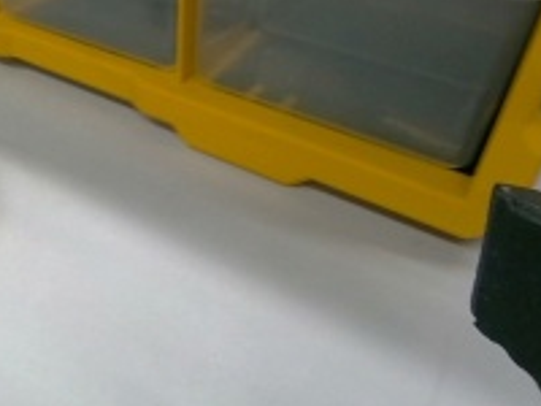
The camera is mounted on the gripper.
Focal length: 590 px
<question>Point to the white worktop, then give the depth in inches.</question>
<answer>(166, 323), 7 inches</answer>
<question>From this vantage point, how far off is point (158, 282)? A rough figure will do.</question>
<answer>Roughly 8 inches</answer>
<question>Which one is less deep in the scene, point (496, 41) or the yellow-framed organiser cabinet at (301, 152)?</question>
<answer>Point (496, 41)</answer>
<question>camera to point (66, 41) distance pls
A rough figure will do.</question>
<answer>Roughly 10 inches</answer>
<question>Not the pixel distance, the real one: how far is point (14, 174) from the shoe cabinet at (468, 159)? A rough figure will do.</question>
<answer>Not in view</answer>
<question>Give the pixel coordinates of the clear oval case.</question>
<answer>Not found</answer>
